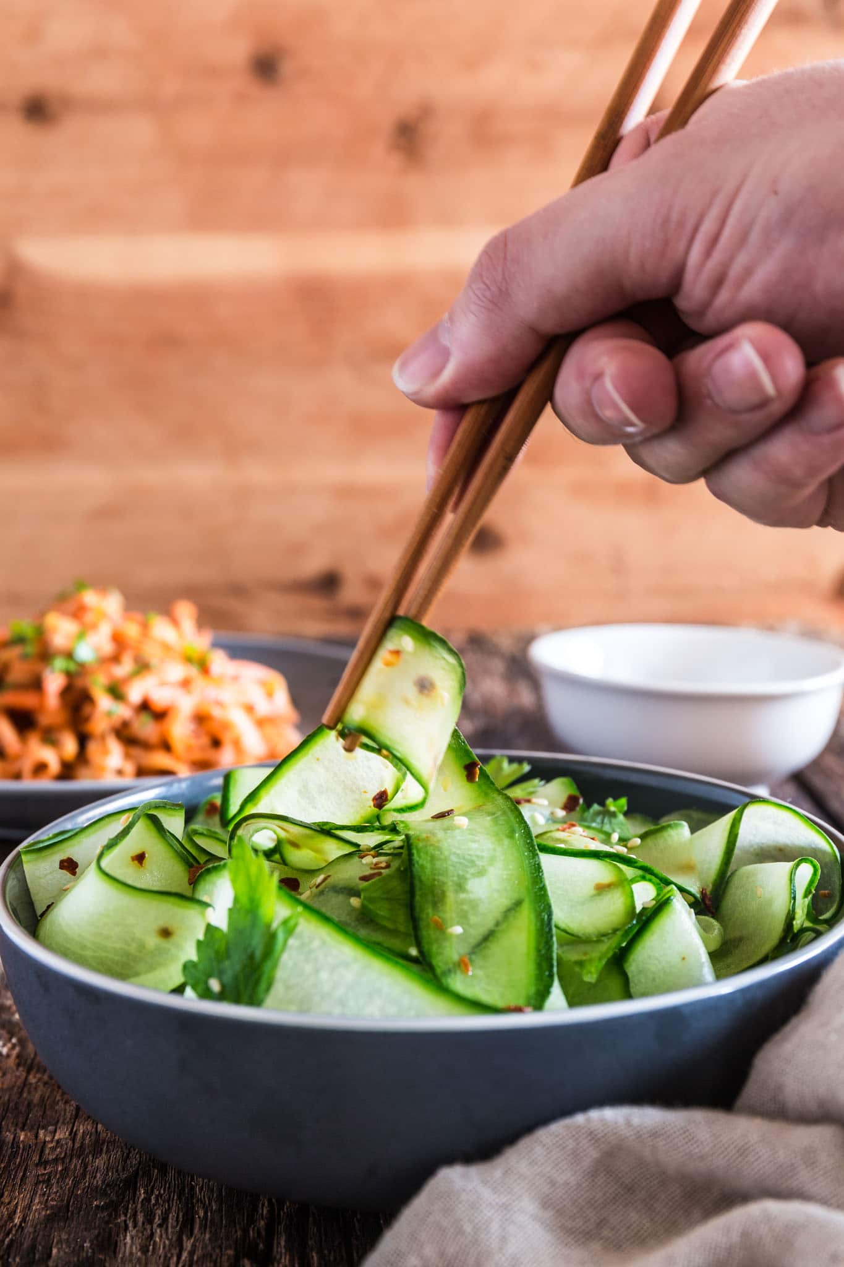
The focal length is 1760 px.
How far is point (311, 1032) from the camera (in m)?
0.372
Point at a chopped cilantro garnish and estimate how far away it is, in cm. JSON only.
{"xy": [242, 936], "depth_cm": 39.3}
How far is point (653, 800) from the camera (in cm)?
55.2
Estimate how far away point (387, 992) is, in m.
0.390
